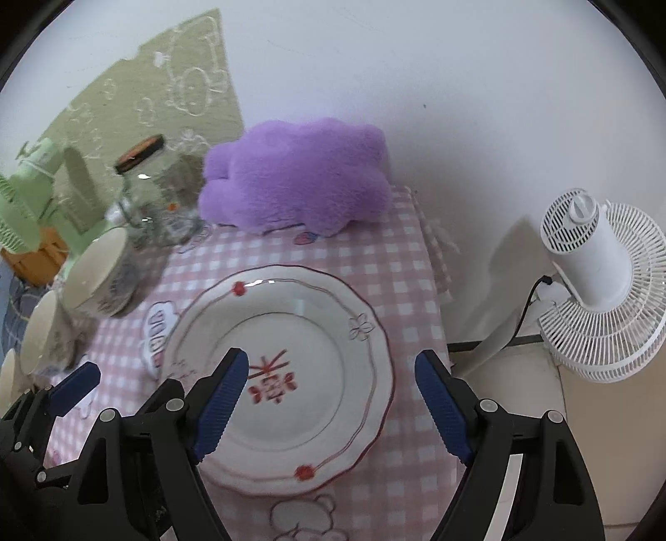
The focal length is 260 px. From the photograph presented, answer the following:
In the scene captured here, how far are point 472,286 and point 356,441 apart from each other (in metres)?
0.497

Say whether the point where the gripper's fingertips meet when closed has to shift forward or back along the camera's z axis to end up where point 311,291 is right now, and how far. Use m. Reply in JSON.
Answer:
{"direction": "forward", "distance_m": 0.074}

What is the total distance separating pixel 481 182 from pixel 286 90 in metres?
0.300

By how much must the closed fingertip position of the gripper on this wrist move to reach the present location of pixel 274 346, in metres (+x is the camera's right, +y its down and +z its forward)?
(-0.047, 0.013, 0.071)

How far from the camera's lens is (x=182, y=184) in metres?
0.260

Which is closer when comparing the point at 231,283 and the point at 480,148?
the point at 231,283

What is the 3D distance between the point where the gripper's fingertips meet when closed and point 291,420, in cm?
8.0

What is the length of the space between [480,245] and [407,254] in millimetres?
267

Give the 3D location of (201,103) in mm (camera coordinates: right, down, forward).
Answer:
(-167, -233, 237)

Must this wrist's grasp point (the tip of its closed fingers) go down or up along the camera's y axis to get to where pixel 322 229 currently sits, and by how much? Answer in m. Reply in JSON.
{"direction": "up", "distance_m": 0.095}

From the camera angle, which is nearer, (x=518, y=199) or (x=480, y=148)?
(x=480, y=148)

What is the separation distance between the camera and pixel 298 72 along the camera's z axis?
0.706 ft

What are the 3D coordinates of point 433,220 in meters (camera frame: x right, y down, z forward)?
(0.165, -0.105, 0.384)

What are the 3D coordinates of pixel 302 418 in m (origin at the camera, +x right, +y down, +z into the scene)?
(-0.021, 0.097, 0.170)

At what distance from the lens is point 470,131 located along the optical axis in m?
0.255

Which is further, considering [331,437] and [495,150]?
[495,150]

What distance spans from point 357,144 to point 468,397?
24.1cm

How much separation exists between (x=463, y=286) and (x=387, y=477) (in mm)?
477

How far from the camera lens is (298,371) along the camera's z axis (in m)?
0.188

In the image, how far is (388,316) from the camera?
8.36 inches

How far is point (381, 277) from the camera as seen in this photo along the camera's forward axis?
23.7 cm

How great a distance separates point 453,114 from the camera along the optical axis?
9.48 inches

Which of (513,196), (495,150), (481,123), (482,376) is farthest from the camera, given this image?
(482,376)

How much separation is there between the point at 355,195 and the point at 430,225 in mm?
204

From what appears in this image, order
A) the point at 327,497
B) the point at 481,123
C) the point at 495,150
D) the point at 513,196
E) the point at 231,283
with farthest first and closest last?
1. the point at 513,196
2. the point at 495,150
3. the point at 481,123
4. the point at 231,283
5. the point at 327,497

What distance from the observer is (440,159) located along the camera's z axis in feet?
0.976

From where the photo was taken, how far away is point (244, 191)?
0.248 m
